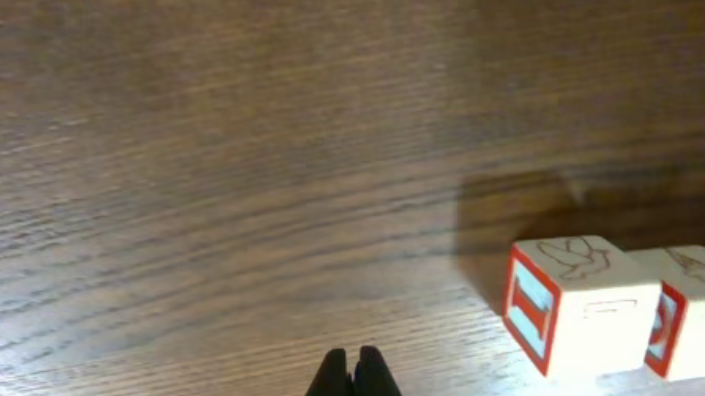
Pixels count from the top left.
Pixel (122, 63) is how far from the camera?
A. 8.2 inches
B. 2.9 inches
C. 4.9 inches

C.

Estimate how far from the lens pixel (227, 306) is.
A. 2.1 inches
B. 4.2 inches
C. 2.9 inches
D. 6.0 inches

D.

how far is pixel (256, 234) from pixel (533, 198) in real life
A. 5.0 inches
B. 3.3 inches

B.

